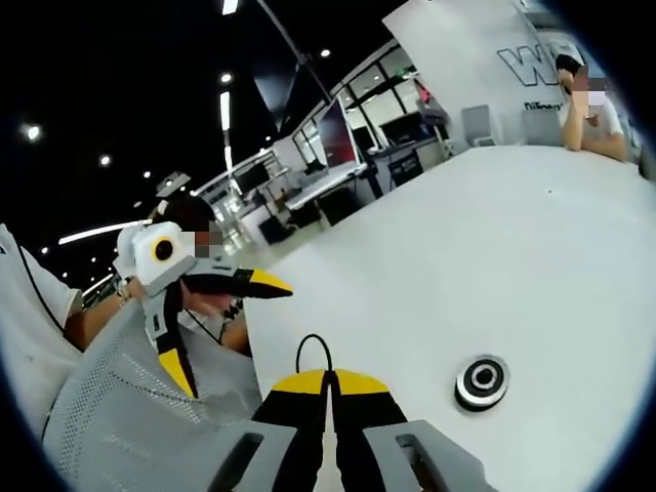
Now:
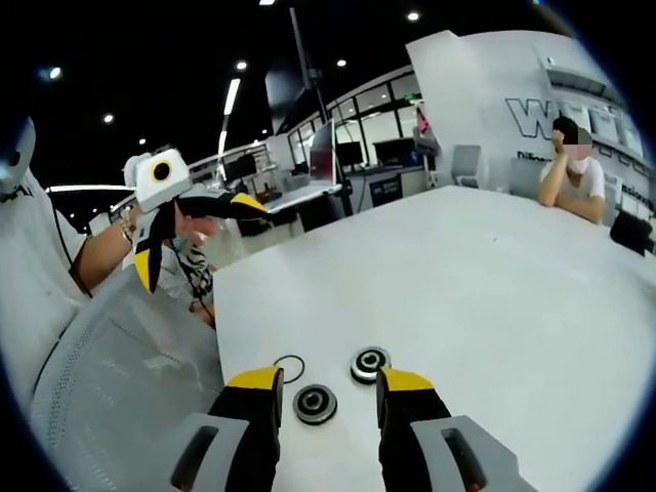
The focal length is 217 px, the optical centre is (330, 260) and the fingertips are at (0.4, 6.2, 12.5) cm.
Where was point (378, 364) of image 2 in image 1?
[496, 381]
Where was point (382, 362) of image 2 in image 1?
[501, 377]
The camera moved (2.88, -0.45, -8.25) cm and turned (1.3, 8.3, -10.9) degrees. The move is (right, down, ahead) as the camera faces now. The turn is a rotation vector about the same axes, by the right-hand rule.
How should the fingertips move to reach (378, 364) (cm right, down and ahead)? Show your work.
In image 1: (496, 381)
Lens distortion: too large to triangulate
Depth by eye: about 19.6 cm
Right of the camera: about 4.8 cm
Down from the camera: about 10.4 cm
From the fingertips = (right, down, depth) - fingertips = (4.8, 10.4, 19.6) - (0.4, 6.2, 12.5) = (4.4, 4.2, 7.1) cm
Between the fingers? no
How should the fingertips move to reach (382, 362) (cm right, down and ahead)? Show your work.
In image 1: (501, 377)
Lens distortion: too large to triangulate
Depth by eye: about 19.6 cm
Right of the camera: about 5.2 cm
Down from the camera: about 10.2 cm
From the fingertips = (right, down, depth) - fingertips = (5.2, 10.2, 19.6) - (0.4, 6.2, 12.5) = (4.8, 4.0, 7.1) cm
Between the fingers? no
